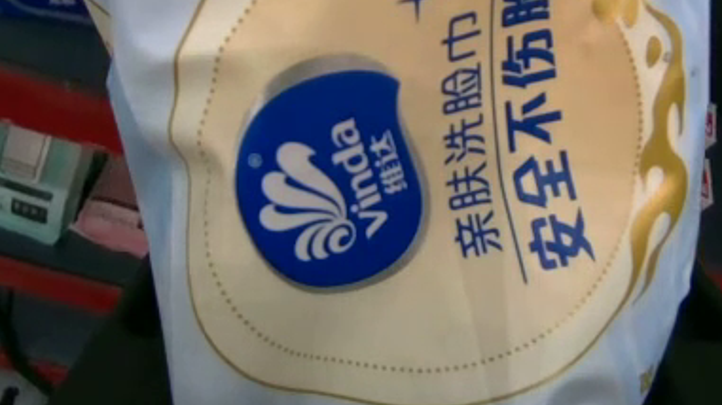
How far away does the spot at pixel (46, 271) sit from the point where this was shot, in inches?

About 29.0 inches.

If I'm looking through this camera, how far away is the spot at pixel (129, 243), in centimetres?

About 74.2 centimetres.

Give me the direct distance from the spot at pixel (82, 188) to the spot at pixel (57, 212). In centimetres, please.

About 4.5 centimetres.

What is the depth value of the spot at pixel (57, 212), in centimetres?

About 72.7 centimetres.

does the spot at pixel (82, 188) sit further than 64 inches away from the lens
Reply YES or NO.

NO.

